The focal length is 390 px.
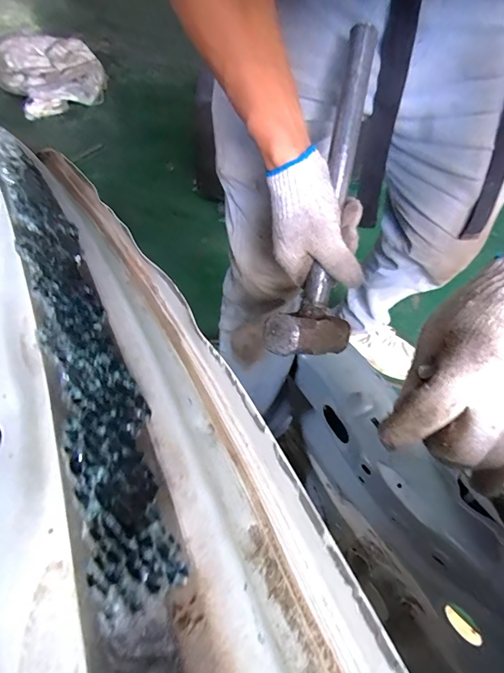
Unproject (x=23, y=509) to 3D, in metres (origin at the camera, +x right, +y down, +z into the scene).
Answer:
(-0.048, 0.037, 0.082)

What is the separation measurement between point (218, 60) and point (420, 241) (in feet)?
1.31

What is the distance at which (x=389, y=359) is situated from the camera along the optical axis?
3.152 feet

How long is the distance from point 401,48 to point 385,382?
1.288ft

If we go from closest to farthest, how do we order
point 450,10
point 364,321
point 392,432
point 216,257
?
point 392,432
point 450,10
point 364,321
point 216,257

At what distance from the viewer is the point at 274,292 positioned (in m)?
0.50

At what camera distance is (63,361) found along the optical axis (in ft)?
0.30

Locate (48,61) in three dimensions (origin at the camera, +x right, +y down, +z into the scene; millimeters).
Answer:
(-1083, -1466, 2080)

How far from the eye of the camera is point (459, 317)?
9.78 inches

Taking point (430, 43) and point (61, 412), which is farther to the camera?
point (430, 43)

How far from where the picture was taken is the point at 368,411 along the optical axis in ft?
1.74

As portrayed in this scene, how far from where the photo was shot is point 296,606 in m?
0.10

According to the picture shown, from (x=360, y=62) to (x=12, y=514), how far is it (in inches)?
17.45

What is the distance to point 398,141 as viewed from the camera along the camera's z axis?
1.633 ft

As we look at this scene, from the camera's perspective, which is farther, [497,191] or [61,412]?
[497,191]

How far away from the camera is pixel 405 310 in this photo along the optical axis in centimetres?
108.1

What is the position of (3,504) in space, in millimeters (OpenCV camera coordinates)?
(-53, 36, 83)

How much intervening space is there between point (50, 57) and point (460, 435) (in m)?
2.74

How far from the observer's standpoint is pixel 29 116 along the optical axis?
6.702 feet

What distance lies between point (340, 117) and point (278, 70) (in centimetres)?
7.6

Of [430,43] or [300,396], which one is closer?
[430,43]

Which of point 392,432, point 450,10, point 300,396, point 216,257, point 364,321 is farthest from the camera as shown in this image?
point 216,257

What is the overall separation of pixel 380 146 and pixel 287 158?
19.5 centimetres
